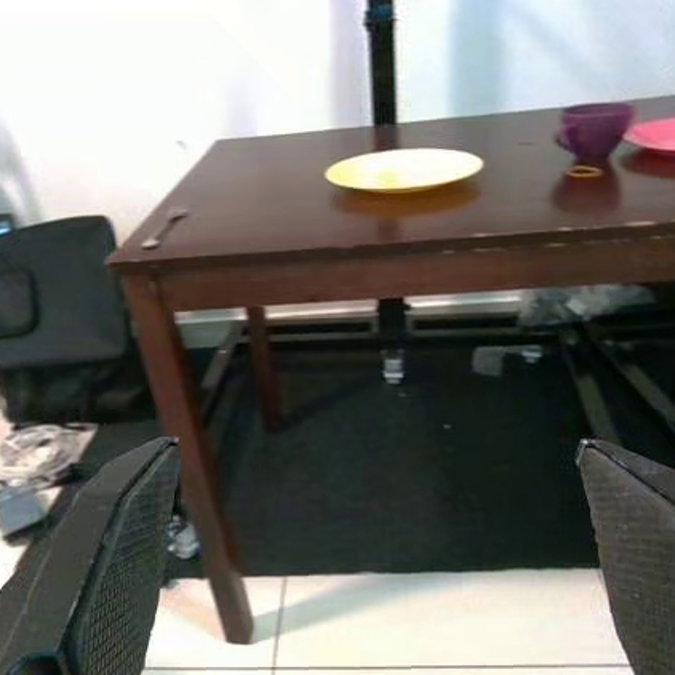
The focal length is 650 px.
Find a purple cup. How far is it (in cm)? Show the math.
Location: (592, 128)
Edges: (557, 134), (623, 134)
Size in the image = 623 - 557 = 66 px
Physical size ≈ 7.7 cm
Distance from the camera = focal length × physical size / size in the image = 650 × 7.7 / 66 = 75.8 cm
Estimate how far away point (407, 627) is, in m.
0.960
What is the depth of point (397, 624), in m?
0.967
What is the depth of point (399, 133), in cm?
104.3
